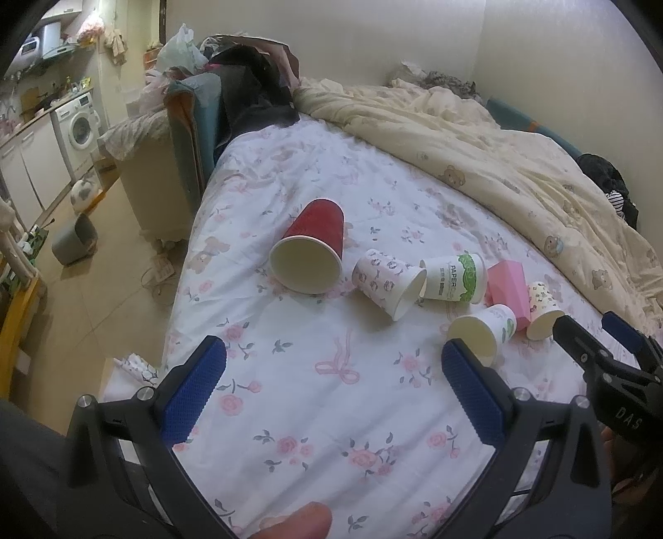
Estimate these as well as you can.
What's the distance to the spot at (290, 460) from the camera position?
About 6.7 in
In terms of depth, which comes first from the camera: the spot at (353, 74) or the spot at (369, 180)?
The spot at (369, 180)
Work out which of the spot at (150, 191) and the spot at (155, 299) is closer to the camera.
The spot at (150, 191)
